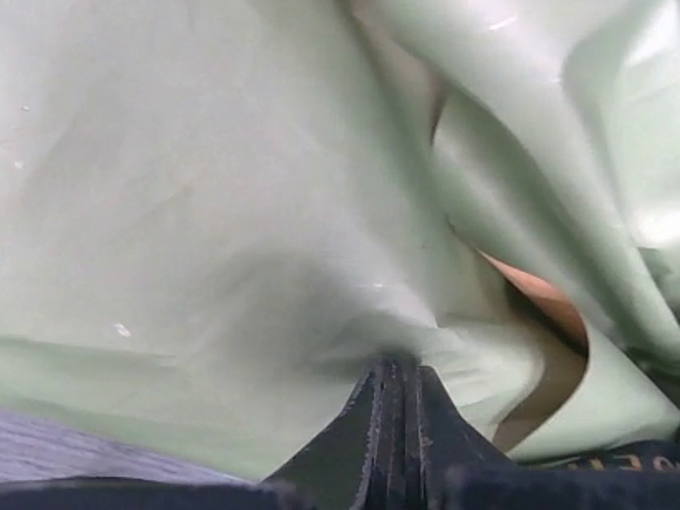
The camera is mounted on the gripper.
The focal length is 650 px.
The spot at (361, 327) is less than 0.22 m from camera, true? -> Yes.
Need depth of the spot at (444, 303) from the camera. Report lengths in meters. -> 0.150 m.
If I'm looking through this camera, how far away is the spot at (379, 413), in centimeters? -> 10.8 cm.
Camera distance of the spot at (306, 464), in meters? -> 0.087 m.
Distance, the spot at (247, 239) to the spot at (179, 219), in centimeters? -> 1.4 cm.
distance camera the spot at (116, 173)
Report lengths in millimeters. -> 136 mm.
